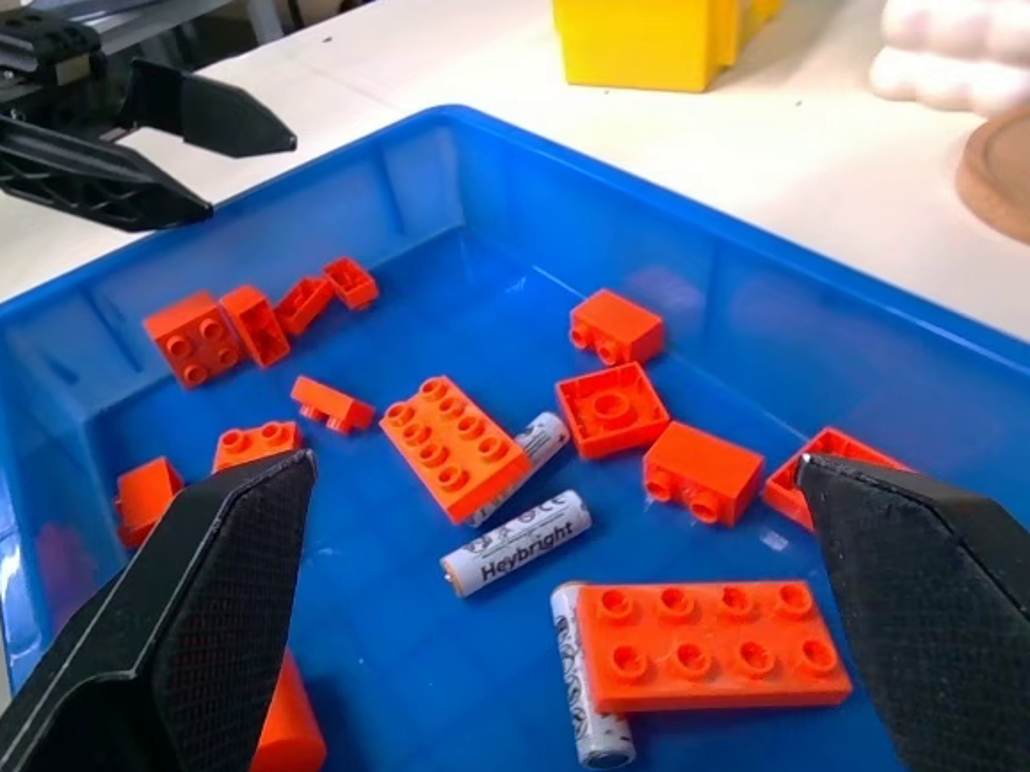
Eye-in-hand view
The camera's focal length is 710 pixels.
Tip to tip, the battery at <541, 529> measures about 4.6 cm.
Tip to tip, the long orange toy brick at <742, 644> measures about 5.9 cm.
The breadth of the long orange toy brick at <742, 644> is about 3.1 cm.
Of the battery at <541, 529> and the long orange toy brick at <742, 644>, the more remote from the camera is the battery.
